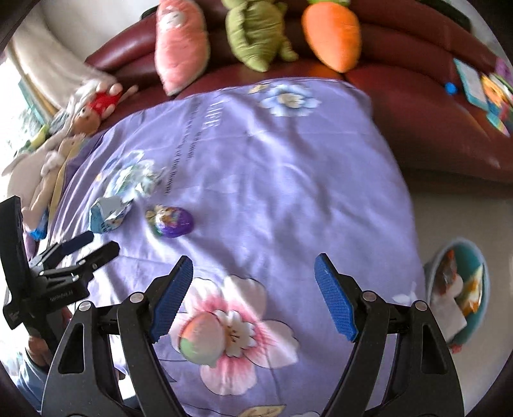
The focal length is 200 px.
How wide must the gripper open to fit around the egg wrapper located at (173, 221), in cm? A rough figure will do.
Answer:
5 centimetres
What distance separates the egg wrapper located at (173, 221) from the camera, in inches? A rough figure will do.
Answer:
11 inches
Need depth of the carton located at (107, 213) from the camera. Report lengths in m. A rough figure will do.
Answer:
0.29 metres
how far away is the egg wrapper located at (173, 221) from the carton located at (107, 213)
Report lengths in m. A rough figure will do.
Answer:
0.16 metres
